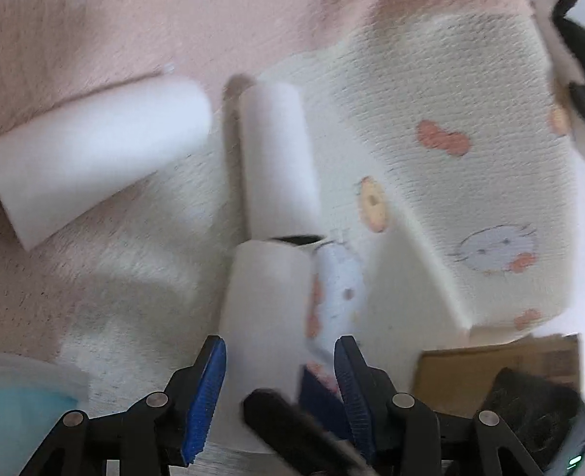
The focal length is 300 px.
At what distance from the camera does the cardboard box seen at 484,372 appear?
[A] 1.112 meters [B] 0.116 meters [C] 0.247 meters [D] 0.524 meters
[C] 0.247 meters
Between the spot at pixel 494,420 and the spot at pixel 87,47, which is further from where the shot was taken?
[A] the spot at pixel 87,47 [B] the spot at pixel 494,420
[A] the spot at pixel 87,47
How far is the spot at pixel 438,107 from where the picture was taken?
[A] 2.087 meters [B] 0.232 meters [C] 0.483 meters [D] 1.004 meters
[B] 0.232 meters
the spot at pixel 294,204 or the spot at pixel 121,238 nearer to camera
[A] the spot at pixel 294,204 [B] the spot at pixel 121,238
[B] the spot at pixel 121,238
What distance is the spot at pixel 485,279 from the camera at?
[A] 0.364 meters [B] 0.645 meters
[A] 0.364 meters
So is the spot at pixel 180,321 further from the camera than 0.2 meters, would you say?
[A] Yes [B] No
[B] No
